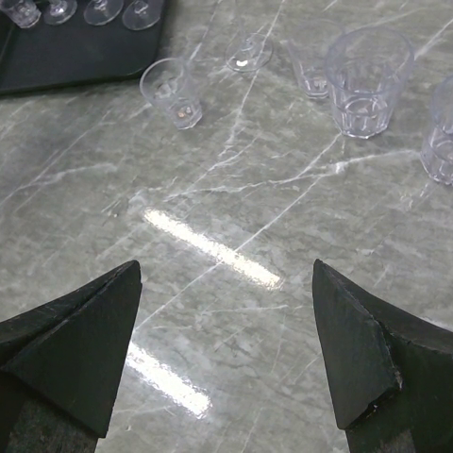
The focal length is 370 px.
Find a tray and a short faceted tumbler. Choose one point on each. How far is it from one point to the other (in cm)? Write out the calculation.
Tray: pixel (72, 54), depth ~ 60.9 cm
Short faceted tumbler: pixel (369, 61), depth ~ 45.6 cm
Offset in the image plane ~ 44.4 cm
Depth offset = 60.9 - 45.6 = 15.3 cm
Total distance = sqrt(offset in the image plane**2 + depth offset**2) = sqrt(44.4**2 + 15.3**2) = 47.0 cm
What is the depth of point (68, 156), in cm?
53.3
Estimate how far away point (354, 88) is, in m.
0.435
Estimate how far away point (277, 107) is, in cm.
47.5
